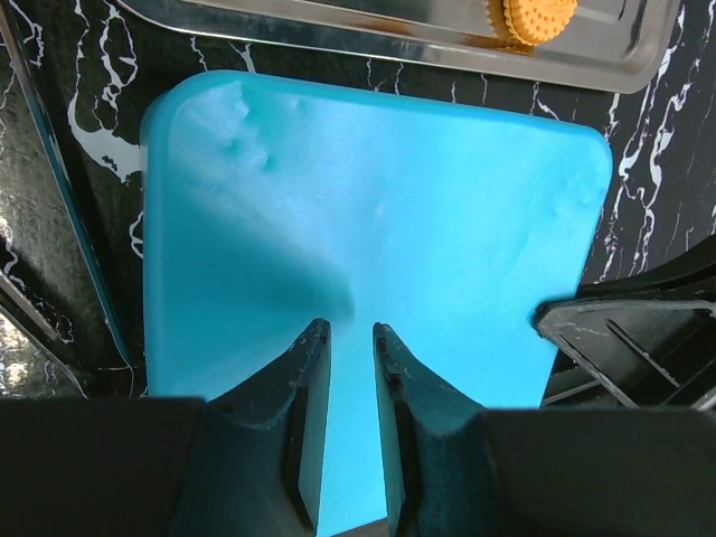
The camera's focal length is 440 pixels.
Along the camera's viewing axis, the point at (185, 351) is 0.141 m out.
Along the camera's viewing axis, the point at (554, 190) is 0.183 m out.
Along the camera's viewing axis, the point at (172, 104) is 0.120 m out.
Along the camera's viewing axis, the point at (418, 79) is 0.223 m out.
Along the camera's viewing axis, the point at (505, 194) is 0.175 m out.
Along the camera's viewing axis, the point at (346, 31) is 0.191 m out.
